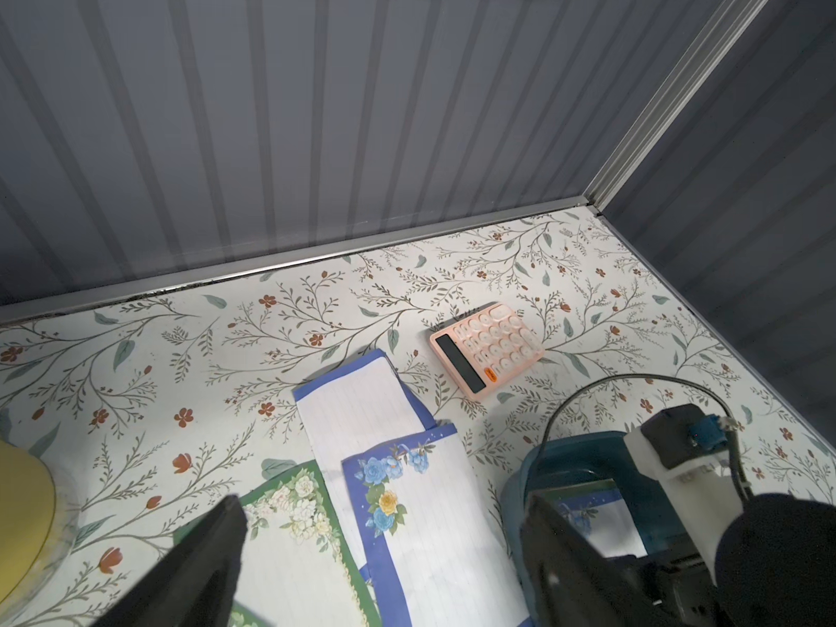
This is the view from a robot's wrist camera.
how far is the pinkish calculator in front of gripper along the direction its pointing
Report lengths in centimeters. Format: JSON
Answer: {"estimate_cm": 29.8}
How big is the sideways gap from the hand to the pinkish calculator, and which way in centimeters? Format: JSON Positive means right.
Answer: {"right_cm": 12.4}
